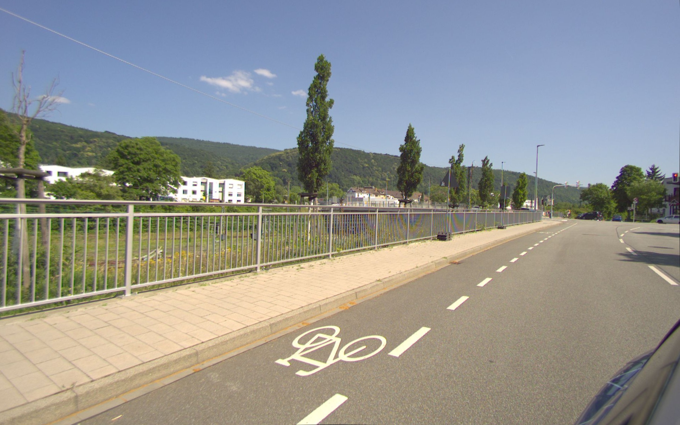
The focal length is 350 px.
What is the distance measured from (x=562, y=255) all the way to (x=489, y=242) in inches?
130

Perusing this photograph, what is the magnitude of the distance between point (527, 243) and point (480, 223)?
20.4ft

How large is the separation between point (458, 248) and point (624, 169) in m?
89.9

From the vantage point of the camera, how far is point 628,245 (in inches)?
580

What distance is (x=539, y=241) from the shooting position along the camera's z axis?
16.7m

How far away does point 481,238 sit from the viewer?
15.9 metres

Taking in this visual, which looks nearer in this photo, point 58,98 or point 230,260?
point 58,98

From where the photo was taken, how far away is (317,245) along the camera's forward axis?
405 inches

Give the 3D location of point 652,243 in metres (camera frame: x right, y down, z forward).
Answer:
(14.40, 1.54, 15.97)

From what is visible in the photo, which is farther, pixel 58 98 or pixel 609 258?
pixel 609 258

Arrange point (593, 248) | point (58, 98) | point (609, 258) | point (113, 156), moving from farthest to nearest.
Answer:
point (113, 156), point (593, 248), point (609, 258), point (58, 98)

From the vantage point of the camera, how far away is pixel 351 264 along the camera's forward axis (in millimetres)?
8077

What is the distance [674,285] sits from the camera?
22.9 ft

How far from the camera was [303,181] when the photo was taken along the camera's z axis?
10.9m

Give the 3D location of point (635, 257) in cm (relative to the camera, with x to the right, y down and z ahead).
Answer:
(951, 150, 1115)

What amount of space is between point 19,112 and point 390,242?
37.3ft

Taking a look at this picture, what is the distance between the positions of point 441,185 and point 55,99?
43.0 ft

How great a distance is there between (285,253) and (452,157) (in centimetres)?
1671

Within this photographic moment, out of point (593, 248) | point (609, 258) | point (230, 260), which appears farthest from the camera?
point (593, 248)

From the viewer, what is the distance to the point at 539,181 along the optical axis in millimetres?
43149

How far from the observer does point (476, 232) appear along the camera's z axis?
62.7ft

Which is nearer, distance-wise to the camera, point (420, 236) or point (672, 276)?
point (672, 276)

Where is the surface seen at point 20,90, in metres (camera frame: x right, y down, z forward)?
(-4.72, -1.70, 5.27)
